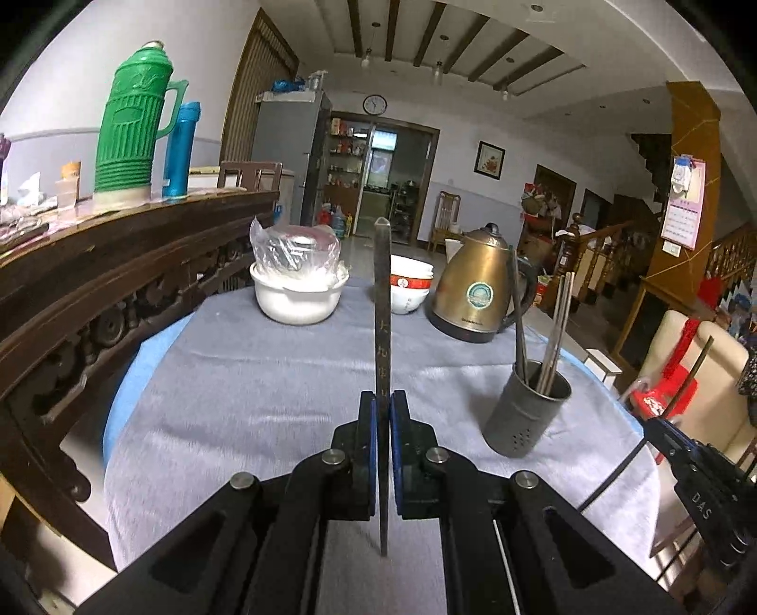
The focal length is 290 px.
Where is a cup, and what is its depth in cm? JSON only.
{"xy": [411, 276], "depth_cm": 55.6}
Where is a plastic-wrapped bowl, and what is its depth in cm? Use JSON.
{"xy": [285, 306], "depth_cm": 46.2}
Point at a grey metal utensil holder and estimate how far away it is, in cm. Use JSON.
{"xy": [521, 417], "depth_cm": 27.9}
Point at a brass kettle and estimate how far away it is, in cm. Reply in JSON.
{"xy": [471, 300], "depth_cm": 52.7}
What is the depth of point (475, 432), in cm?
33.8
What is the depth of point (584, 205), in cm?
419.6
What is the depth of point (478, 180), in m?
4.14
